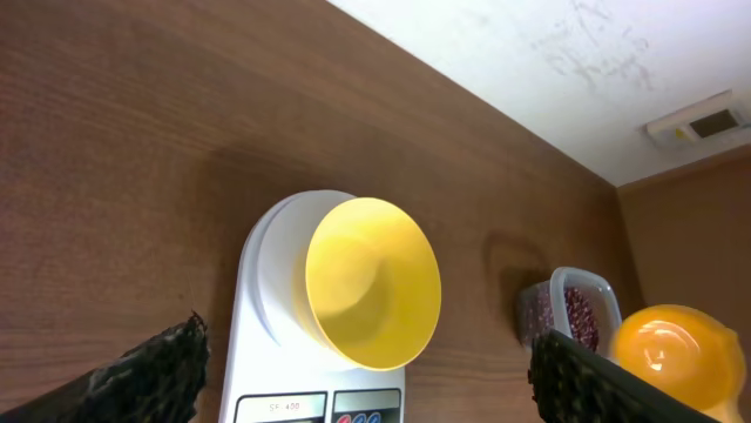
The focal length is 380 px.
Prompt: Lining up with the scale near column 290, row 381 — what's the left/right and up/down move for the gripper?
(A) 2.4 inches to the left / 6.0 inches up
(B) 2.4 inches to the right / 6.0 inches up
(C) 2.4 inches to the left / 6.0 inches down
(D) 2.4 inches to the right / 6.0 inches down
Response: (C)

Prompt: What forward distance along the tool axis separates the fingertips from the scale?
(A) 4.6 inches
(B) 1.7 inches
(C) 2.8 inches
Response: (A)

